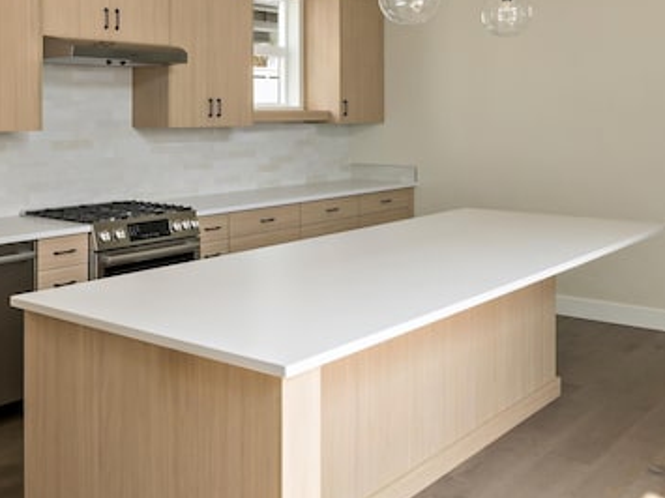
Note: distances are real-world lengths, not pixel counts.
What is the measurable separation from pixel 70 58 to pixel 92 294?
2068mm

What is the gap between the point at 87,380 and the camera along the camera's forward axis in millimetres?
2387

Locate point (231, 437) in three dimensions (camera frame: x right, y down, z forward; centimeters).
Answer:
(-25, 46, 210)

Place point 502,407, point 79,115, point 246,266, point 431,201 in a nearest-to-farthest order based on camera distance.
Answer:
point 246,266 → point 502,407 → point 79,115 → point 431,201

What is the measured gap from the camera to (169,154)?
17.7 feet

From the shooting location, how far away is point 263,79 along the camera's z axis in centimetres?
627

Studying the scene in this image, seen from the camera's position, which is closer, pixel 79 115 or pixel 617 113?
pixel 79 115

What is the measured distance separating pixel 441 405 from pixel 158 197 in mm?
2640

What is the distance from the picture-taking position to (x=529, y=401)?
414cm

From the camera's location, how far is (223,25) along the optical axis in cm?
521

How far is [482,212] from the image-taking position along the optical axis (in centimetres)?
483

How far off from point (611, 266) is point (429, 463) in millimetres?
3139

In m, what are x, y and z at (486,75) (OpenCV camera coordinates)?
(1.13, -1.29, 6.34)

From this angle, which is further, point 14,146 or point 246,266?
point 14,146

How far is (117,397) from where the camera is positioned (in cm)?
232

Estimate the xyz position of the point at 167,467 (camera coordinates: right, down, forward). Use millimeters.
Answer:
(-433, 570, 2228)

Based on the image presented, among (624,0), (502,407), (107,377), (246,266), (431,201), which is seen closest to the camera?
(107,377)

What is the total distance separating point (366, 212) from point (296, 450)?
4.35m

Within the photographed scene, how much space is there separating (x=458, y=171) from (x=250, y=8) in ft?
7.02

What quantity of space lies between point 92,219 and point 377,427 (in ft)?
6.41

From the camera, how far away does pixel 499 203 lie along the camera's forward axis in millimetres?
6408

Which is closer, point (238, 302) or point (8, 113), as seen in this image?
point (238, 302)

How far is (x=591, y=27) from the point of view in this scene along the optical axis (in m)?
5.83
